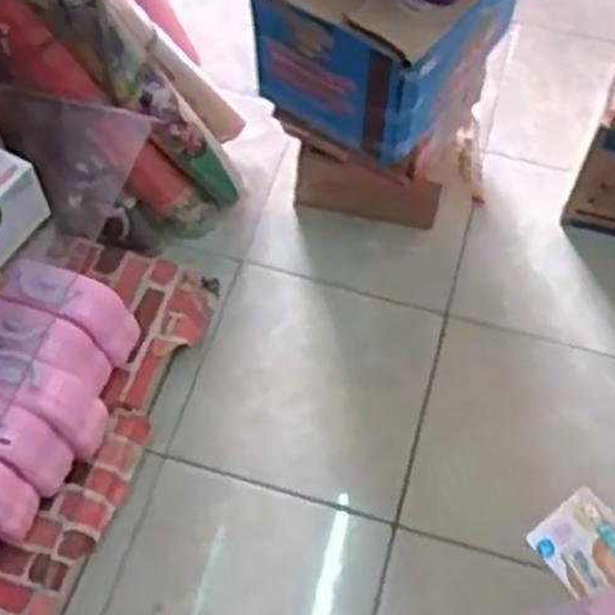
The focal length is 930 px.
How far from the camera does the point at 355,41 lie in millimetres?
1307

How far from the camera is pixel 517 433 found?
164.1 cm

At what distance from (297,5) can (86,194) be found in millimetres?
506

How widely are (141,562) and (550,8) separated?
1397mm

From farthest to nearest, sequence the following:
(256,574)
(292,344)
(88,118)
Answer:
1. (292,344)
2. (256,574)
3. (88,118)

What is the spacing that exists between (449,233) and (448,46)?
1.694 ft

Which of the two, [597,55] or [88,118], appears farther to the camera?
[597,55]

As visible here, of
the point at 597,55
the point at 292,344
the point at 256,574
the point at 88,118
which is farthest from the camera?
the point at 597,55

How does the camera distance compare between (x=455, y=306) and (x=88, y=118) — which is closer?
(x=88, y=118)

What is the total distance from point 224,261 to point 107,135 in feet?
1.480

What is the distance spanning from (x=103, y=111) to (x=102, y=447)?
529 millimetres

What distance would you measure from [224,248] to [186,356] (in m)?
0.260

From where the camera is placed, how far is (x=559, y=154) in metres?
1.830

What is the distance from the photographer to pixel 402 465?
1.563 metres

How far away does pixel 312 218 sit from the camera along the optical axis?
1.730 metres

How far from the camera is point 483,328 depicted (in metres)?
1.688

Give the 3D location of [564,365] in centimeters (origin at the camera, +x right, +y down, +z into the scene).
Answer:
(45.3, 9.9, 165.7)

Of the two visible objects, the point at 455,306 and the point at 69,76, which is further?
the point at 455,306

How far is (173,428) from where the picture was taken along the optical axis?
1569 millimetres

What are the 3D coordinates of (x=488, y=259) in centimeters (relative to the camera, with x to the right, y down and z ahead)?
(33.3, -9.1, 171.5)

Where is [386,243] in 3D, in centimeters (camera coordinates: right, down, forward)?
(14.7, -12.1, 172.6)

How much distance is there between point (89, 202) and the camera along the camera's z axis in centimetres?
158.3

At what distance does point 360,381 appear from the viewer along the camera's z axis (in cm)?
163.4
